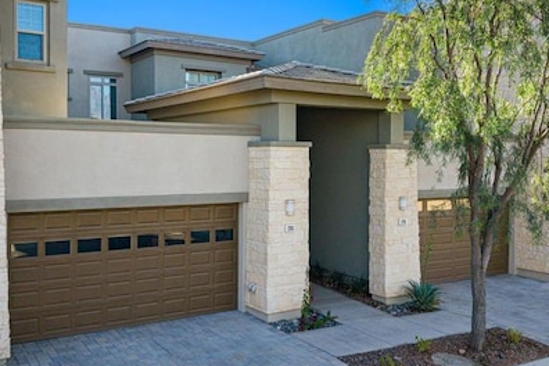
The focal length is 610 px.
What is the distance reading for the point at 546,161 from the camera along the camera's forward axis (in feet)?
35.9

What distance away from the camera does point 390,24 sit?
40.6 ft

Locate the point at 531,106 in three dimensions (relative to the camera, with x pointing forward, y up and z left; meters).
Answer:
(10.48, 1.30, -4.37)

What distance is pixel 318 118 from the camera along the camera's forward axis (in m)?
16.1

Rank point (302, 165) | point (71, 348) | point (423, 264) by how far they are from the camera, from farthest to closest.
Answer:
point (423, 264)
point (302, 165)
point (71, 348)

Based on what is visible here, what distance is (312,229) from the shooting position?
16.7 m

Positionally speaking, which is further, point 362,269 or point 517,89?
point 362,269

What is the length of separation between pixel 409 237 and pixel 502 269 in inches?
196

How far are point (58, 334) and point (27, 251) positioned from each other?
1.64m

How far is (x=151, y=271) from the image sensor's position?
39.2 ft

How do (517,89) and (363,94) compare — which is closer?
(517,89)

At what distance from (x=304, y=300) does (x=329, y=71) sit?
5.33 metres

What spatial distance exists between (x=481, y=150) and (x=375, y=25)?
8164 millimetres

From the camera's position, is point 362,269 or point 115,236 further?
point 362,269

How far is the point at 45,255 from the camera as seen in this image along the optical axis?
35.6 ft

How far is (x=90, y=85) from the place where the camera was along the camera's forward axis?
2010cm

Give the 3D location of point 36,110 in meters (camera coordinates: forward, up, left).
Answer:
(13.69, 1.63, 5.34)

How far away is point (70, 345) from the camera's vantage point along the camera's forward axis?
1053 centimetres

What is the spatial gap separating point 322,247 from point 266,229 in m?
4.50

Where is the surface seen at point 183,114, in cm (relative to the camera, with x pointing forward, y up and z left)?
(1528, 171, 227)

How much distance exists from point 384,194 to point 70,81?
1131 centimetres

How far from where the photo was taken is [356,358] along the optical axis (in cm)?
1019

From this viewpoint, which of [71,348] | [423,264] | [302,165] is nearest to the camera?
[71,348]
